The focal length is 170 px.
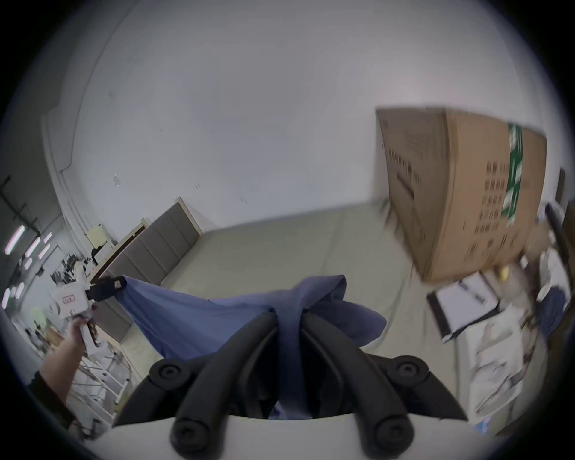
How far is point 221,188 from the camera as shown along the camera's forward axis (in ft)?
3.732

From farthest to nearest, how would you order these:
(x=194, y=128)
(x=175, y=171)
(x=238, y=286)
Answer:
(x=175, y=171) > (x=194, y=128) > (x=238, y=286)

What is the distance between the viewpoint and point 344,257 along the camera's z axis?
0.666 metres

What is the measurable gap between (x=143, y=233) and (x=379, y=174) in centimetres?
155.8

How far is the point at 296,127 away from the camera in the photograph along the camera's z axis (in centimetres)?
79.3

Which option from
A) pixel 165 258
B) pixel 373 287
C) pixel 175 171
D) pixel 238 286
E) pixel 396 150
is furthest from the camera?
pixel 175 171

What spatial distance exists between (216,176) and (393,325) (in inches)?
49.12

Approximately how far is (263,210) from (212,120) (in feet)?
2.275

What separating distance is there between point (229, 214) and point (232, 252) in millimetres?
389

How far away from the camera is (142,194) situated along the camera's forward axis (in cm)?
140.6

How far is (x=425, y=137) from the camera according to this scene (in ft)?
0.953

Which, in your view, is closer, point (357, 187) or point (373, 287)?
point (373, 287)

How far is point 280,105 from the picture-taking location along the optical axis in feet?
2.415

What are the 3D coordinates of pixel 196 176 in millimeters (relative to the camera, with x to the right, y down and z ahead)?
(-675, -403, 1124)

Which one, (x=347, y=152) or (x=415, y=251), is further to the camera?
(x=347, y=152)

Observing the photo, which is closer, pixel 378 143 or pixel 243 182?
pixel 378 143

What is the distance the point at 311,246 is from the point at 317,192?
373 mm

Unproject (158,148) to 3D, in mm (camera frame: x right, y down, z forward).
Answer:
(-1050, -674, 1031)

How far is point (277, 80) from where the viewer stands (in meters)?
0.648

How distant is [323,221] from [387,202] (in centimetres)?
39.6

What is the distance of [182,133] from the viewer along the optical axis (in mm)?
927

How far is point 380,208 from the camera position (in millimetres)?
847

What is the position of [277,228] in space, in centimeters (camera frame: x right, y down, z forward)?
(-5.9, -1.4, 105.2)
